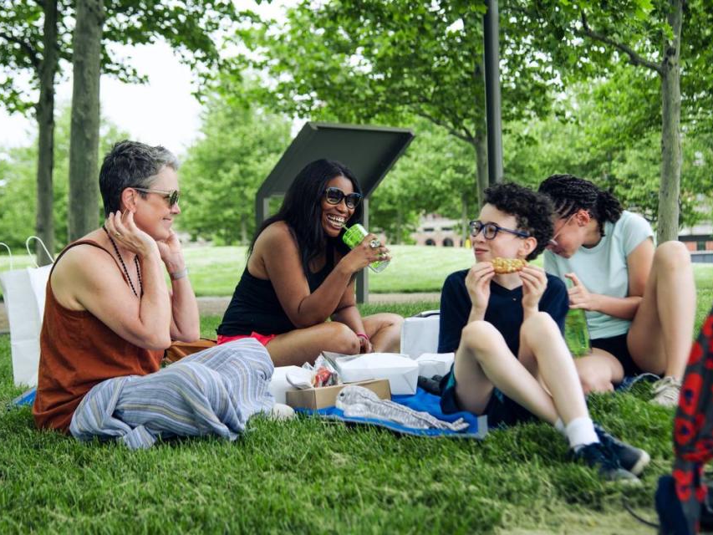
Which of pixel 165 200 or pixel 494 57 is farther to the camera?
pixel 494 57

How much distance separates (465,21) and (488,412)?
28.0ft

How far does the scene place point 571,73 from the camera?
1191 cm

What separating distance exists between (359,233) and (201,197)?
30.7 meters

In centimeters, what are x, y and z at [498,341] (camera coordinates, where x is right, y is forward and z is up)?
(55, 294, -29)

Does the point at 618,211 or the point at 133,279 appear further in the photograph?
the point at 618,211

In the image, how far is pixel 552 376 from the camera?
9.26 ft

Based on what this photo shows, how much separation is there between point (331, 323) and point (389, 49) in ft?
31.3

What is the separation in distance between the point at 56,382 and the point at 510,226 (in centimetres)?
214

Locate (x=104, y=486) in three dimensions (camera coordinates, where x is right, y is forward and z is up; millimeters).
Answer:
(-919, 2763, -799)

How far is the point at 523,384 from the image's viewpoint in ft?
9.71

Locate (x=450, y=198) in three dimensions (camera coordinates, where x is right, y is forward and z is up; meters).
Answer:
(3.96, 31.94, 2.89)

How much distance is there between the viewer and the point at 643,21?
993 centimetres

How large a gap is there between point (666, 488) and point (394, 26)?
1114 centimetres

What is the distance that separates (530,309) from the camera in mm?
3136

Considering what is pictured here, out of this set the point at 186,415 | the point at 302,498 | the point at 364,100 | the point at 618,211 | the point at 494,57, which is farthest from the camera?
the point at 364,100

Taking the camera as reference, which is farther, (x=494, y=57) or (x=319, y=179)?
(x=494, y=57)

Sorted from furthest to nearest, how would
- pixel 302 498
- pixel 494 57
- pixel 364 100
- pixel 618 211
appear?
pixel 364 100
pixel 494 57
pixel 618 211
pixel 302 498

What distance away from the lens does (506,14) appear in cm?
1075

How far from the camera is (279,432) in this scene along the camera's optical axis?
134 inches

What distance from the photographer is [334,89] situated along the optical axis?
13865 mm

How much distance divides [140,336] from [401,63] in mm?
10978

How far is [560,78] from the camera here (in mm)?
11781
